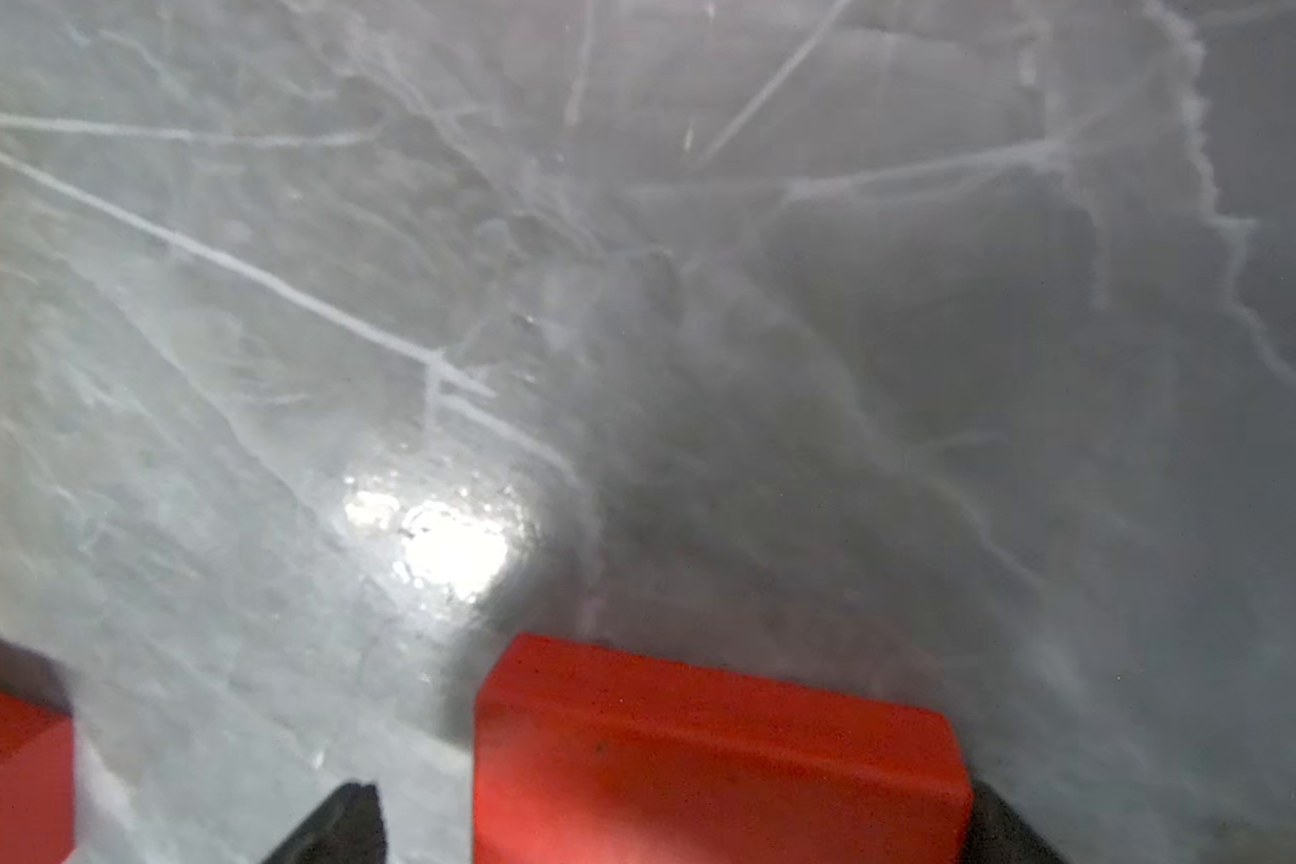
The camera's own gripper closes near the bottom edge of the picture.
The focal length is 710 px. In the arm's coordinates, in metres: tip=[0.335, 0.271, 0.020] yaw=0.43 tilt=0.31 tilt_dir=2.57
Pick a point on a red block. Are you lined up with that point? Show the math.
Red block: at (703, 806)
Going straight down, the gripper lands at: (632, 827)
Error right in the image ≈ 0.010 m
Error up in the image ≈ 0.009 m
Image right, in the arm's axes = (cos(yaw), sin(yaw)) = (cos(0.43), sin(0.43)) = (0.909, 0.417)
Image up, in the arm's axes = (-sin(yaw), cos(yaw)) = (-0.417, 0.909)
Move = error right · image right + error up · image up = 0.010 · (0.909, 0.417) + 0.009 · (-0.417, 0.909) = (0.005, 0.012) m
New position = tip + move = (0.335, 0.271) + (0.005, 0.012) = (0.340, 0.283) m
Distance to move = √(0.005² + 0.012²) = 0.013 m
Lined up (within 0.02 m)? 0.013 < 0.02, so yes
